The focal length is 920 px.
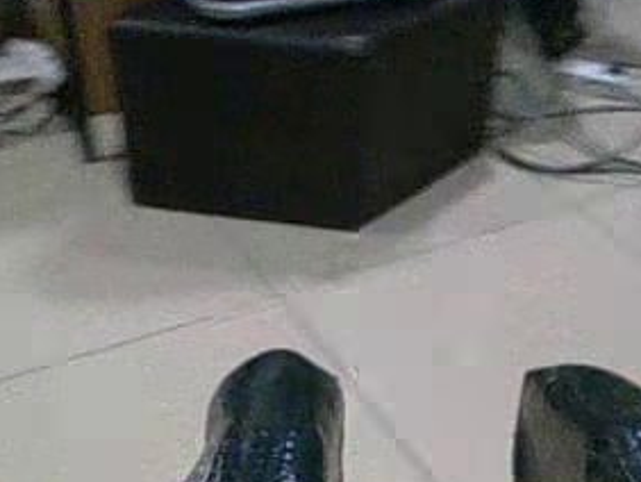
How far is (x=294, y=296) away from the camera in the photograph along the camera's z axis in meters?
1.274

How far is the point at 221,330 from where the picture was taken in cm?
121.7

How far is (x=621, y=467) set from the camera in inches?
2.74

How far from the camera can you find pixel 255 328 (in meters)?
1.221

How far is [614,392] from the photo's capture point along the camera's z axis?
0.082 meters

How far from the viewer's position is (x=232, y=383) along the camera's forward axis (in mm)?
86
